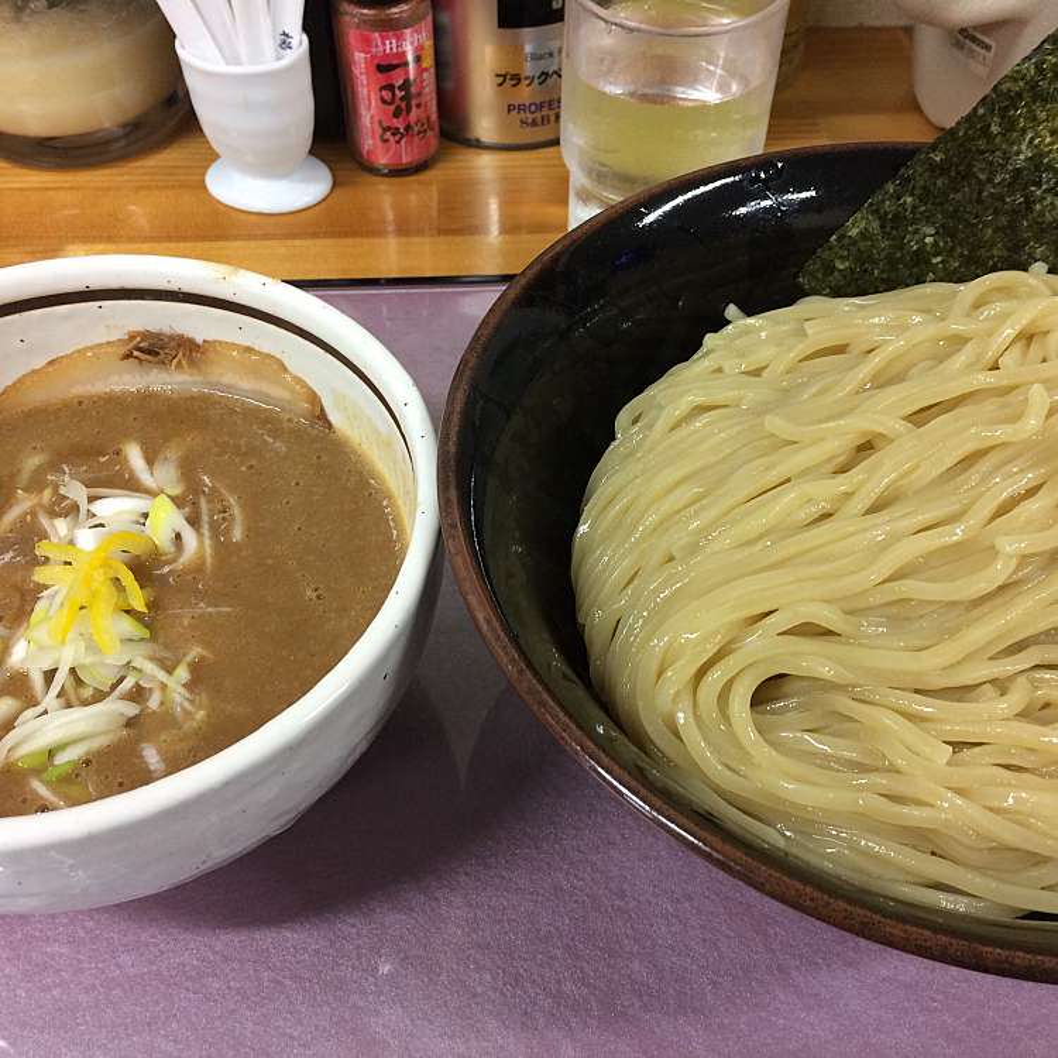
Could you check which is nearer to the camera, the toothpick holder or the spot at (752,734)?
spot at (752,734)
Tell me if the red label on shaker is beyond 240 millimeters from the camera. (yes/no)
Yes
Distance from camera: which is greater, the spot at (344,284) or the spot at (928,696)?
spot at (344,284)
